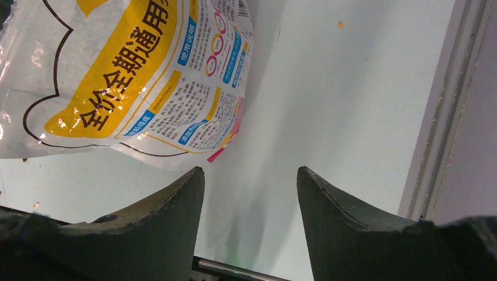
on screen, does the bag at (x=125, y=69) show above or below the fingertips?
above
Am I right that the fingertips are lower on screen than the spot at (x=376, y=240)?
no
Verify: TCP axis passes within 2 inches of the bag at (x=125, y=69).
no
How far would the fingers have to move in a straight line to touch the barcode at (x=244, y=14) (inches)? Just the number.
8.0
